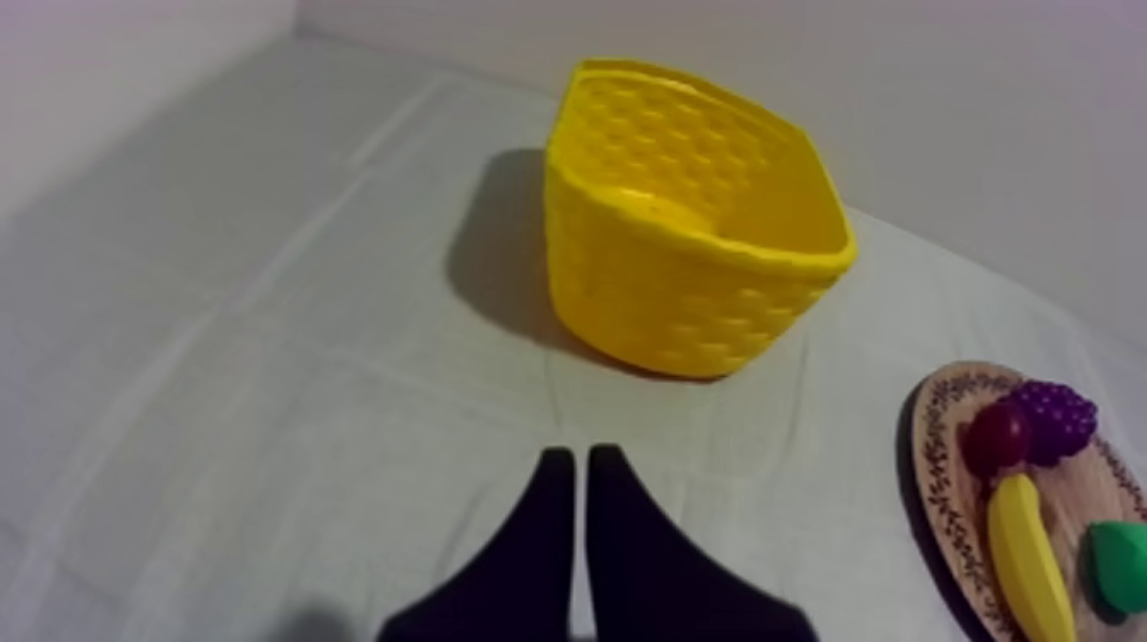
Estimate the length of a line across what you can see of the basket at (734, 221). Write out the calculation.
Physical span ≈ 16.6 cm
Opposite edges: (547, 179), (833, 282)
Span in the image = √((833 - 547)² + (282 - 179)²) = 304 px
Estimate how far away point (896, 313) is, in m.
0.54
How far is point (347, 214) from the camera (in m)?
0.45
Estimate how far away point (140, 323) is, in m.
0.33
